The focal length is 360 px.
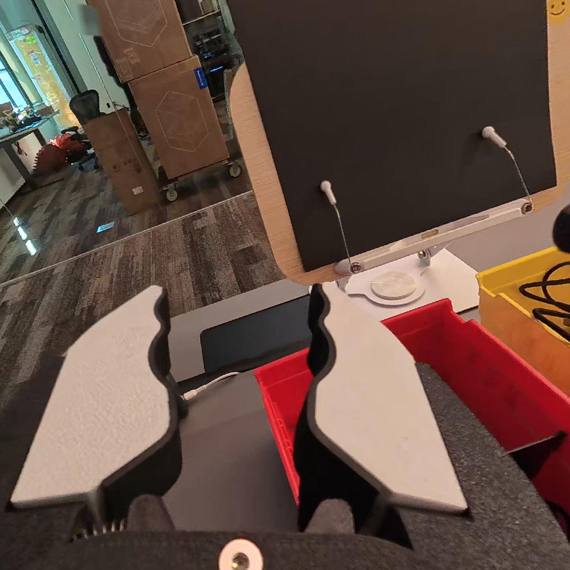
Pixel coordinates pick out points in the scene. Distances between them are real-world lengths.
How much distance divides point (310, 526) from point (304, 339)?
0.465 meters

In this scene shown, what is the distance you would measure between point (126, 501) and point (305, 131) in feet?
1.217

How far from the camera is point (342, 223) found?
39.9 cm

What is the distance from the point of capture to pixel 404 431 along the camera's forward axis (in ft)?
0.244

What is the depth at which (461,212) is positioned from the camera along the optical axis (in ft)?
1.383

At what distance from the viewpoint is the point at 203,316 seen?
60.5 cm

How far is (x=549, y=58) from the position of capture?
0.409 meters

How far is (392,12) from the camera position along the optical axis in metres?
0.377

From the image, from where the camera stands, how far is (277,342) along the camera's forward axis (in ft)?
1.724

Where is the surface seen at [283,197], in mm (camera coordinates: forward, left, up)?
(385, 6, 88)

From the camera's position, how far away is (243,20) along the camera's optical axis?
13.89 inches

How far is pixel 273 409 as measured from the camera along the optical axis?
337 mm

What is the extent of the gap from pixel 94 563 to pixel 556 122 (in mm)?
528

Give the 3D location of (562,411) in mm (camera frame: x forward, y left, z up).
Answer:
(287, -202, -97)

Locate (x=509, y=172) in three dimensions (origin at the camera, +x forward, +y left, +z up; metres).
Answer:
(0.423, -0.231, 0.115)
